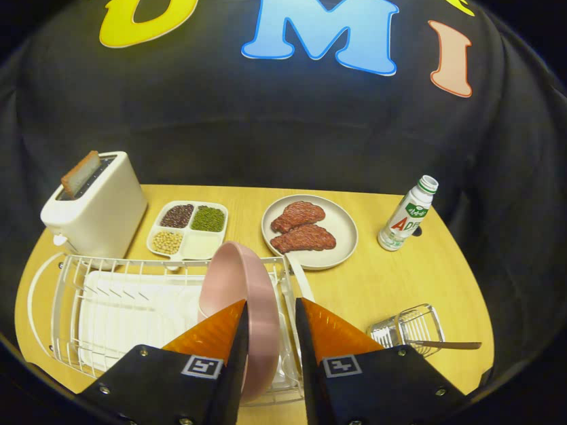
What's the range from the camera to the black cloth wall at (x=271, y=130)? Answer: 508 mm.
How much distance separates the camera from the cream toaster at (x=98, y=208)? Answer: 285 mm.
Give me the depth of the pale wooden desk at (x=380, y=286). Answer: 389 mm.
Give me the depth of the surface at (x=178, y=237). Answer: 415 mm.
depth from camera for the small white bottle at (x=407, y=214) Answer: 385 mm.
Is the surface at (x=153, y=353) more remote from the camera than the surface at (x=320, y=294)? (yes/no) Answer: No.
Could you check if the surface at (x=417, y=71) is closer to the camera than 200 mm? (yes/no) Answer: No.
